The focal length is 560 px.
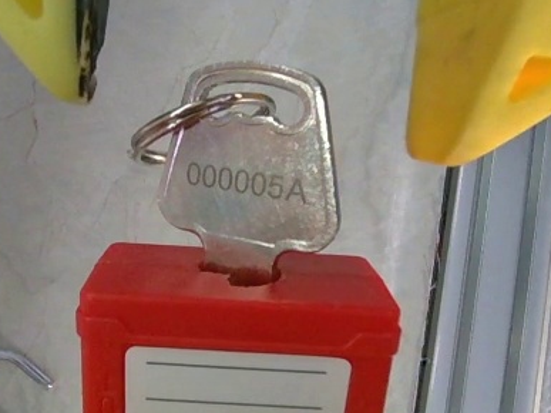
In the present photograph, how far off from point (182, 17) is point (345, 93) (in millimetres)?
104

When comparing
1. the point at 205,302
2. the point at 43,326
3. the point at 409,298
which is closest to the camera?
the point at 205,302

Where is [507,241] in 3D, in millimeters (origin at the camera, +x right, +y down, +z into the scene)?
(132, 21, 333)

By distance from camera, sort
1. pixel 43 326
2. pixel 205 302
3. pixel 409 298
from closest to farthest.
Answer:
pixel 205 302 < pixel 43 326 < pixel 409 298

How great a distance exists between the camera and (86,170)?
0.30 m

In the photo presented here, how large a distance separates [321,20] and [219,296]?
305 millimetres

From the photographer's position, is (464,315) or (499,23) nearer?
(499,23)

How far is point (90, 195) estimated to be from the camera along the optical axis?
0.30 m

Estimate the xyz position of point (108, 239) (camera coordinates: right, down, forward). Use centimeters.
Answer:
(-9.1, 1.8, 29.8)

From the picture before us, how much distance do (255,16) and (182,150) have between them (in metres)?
0.28

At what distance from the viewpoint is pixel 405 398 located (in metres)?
0.30

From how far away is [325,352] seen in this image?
0.215 ft

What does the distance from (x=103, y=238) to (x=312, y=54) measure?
161 mm

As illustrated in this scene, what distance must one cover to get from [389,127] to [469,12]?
0.27m

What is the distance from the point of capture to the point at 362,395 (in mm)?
67

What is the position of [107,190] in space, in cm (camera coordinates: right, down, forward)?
(-9.3, -0.9, 30.3)

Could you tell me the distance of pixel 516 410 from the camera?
0.31 meters

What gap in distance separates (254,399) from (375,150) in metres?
0.28

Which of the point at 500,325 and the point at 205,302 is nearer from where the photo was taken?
the point at 205,302

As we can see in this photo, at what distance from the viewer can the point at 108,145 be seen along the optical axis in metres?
0.31

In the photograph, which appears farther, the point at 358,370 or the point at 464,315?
the point at 464,315

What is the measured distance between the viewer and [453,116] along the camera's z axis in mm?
75

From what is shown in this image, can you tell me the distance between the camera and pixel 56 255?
0.29 meters
